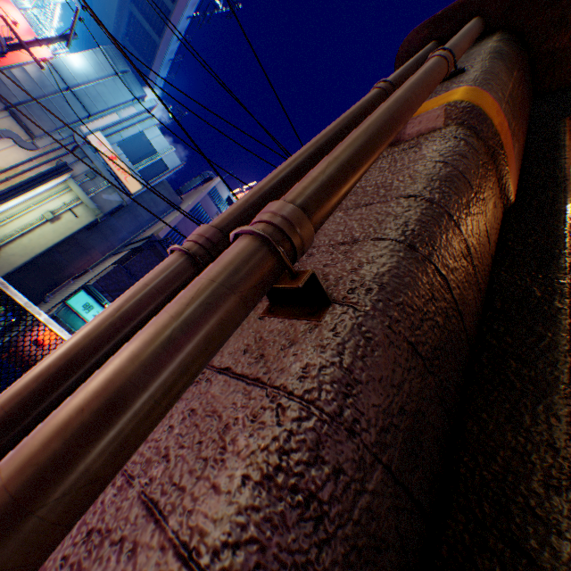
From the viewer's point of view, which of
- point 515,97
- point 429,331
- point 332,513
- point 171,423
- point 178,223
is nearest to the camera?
point 332,513

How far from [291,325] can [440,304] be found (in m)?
0.64

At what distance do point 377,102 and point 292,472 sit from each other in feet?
10.0

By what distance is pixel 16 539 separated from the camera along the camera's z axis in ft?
1.66

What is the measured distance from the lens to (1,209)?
10.3 meters

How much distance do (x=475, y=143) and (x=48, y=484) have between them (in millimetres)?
2576

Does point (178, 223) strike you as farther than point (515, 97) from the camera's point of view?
Yes

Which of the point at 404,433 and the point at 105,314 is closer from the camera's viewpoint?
the point at 404,433

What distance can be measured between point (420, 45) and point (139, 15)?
31998 millimetres

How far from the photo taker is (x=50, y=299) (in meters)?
13.1

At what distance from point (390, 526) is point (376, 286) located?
0.73 meters

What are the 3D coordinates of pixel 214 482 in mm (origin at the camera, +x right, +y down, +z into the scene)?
(-182, 504, 731)

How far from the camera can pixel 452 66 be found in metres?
2.63

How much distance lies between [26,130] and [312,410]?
53.2ft

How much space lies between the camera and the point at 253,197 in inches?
64.2

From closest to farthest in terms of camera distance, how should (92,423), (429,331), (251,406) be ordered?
1. (92,423)
2. (251,406)
3. (429,331)

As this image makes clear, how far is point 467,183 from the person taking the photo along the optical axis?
1.66 meters

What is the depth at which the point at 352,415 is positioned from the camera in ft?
2.67

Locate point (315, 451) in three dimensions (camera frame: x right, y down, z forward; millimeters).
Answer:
(77, 431, 739)

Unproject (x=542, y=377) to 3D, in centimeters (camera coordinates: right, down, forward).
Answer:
(113, 41, 126)

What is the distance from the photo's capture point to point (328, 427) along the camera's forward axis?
2.55ft

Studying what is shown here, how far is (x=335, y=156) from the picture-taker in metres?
1.33
